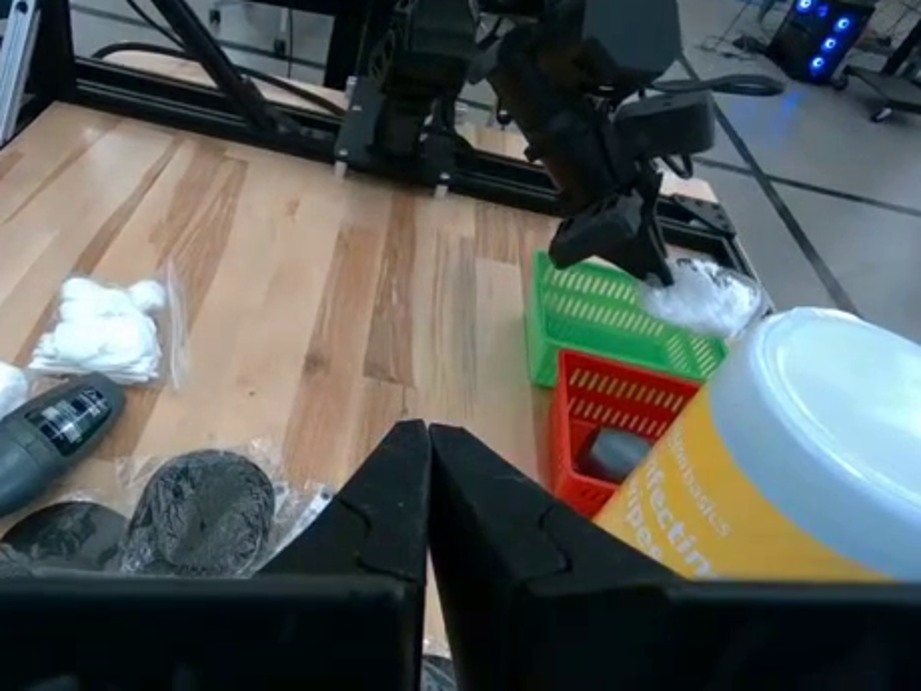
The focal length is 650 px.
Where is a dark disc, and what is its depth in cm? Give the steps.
Location: (201, 521)
Opposite edges: (137, 508), (273, 518)
Span in pixels = sqrt((273 - 137)^2 + (518 - 508)^2) = 136 px
Physical span ≈ 7.4 cm
Distance = focal length * physical span / span in pixels = 650 * 7.4 / 136 = 35.4 cm
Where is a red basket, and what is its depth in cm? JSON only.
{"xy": [611, 393], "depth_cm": 47.1}
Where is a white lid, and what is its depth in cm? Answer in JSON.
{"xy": [859, 427], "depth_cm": 21.6}
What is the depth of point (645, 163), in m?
0.445
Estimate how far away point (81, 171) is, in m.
0.595
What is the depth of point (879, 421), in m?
0.220
